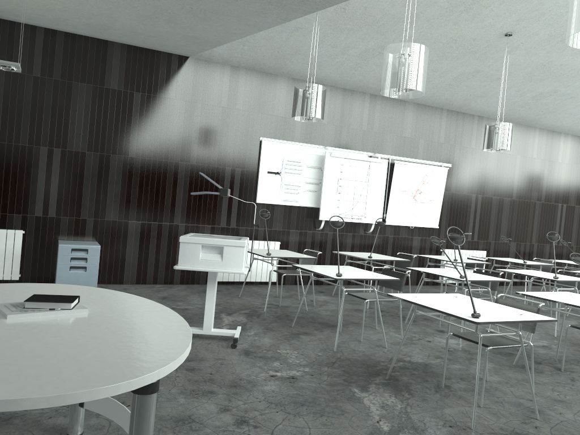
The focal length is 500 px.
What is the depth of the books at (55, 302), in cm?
206.7
